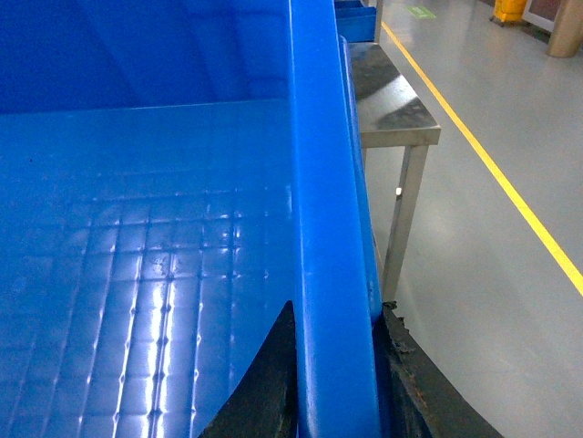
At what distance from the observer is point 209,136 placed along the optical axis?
11.38 inches

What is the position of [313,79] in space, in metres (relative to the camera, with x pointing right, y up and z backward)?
(0.004, 0.040, -0.099)

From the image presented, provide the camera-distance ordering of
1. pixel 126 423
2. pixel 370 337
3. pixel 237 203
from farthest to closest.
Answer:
1. pixel 237 203
2. pixel 126 423
3. pixel 370 337

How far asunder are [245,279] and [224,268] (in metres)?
0.017

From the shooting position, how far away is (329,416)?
66mm

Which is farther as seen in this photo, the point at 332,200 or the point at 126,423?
the point at 126,423

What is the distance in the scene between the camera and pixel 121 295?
24.4 centimetres

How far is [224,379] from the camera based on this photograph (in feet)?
0.708

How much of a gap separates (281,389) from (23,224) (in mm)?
288

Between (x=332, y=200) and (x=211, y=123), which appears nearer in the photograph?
(x=332, y=200)

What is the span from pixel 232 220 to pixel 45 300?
136 millimetres

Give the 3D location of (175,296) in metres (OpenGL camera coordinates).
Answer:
(-0.082, -0.046, -0.241)

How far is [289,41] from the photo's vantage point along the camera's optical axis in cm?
10.6

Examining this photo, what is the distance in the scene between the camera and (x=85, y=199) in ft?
0.907

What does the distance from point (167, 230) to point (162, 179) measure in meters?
0.043

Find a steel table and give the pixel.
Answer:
(392, 104)

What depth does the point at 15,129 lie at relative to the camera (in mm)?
302

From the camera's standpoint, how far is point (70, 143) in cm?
29.5
